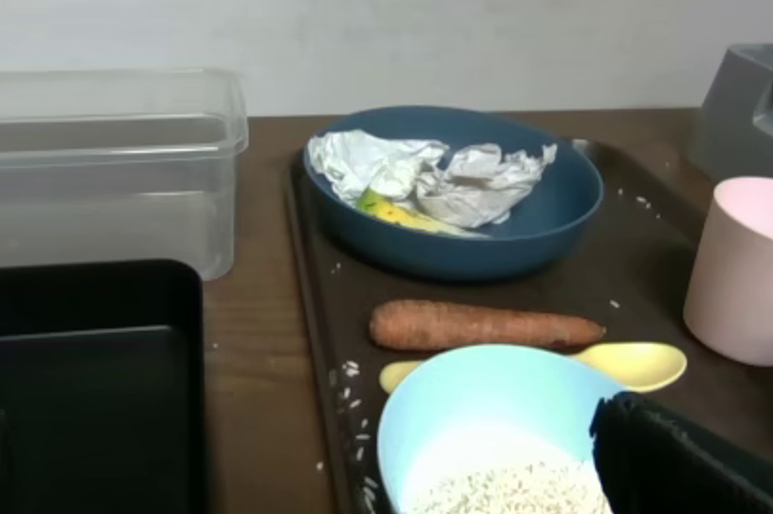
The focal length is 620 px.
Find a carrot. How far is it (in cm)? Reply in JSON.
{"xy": [416, 325], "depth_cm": 32.8}
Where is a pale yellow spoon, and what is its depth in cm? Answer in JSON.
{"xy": [645, 364], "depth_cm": 32.3}
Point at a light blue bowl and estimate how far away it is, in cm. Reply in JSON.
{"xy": [496, 398], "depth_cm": 27.6}
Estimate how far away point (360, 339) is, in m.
0.35
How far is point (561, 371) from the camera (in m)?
0.27
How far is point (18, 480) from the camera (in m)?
0.27
